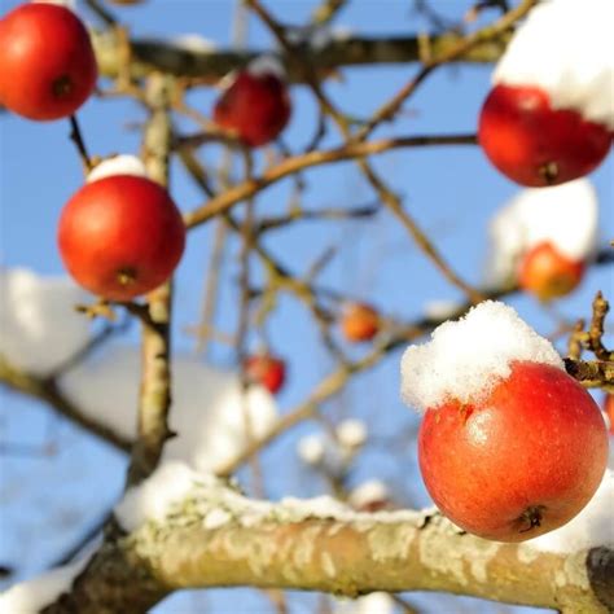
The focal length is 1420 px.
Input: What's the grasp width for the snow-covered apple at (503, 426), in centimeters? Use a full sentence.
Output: A gripper closing on the snow-covered apple at (503, 426) needs an opening of about 6.7 centimeters.
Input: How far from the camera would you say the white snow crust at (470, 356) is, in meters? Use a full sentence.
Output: The white snow crust at (470, 356) is at a depth of 0.531 meters.
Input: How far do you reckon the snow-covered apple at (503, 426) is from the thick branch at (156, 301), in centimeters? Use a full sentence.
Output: The real-world distance between the snow-covered apple at (503, 426) and the thick branch at (156, 301) is approximately 36.9 centimeters.
